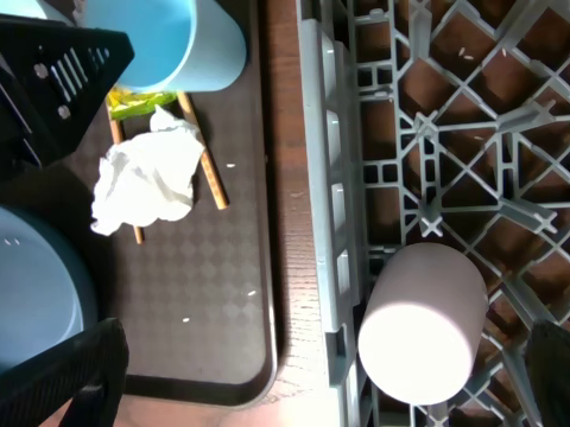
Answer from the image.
Q: How wide is the pink cup, for grasping purposes? No need to be exact. Spell it out.
A: Fifty-nine millimetres.
Q: depth of the dishwasher rack
No need to be exact. Spell it out.
A: Two hundred forty-nine millimetres.
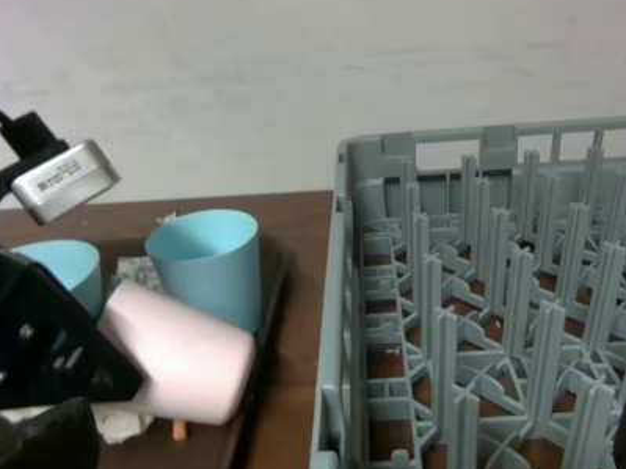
Q: How wide is the small grey box, for grasping purposes? No need to be exact. Spell it out.
A: Twenty-three millimetres.
Q: depth of the small grey box
No need to be exact. Spell it out.
A: Two hundred thirty-eight millimetres.
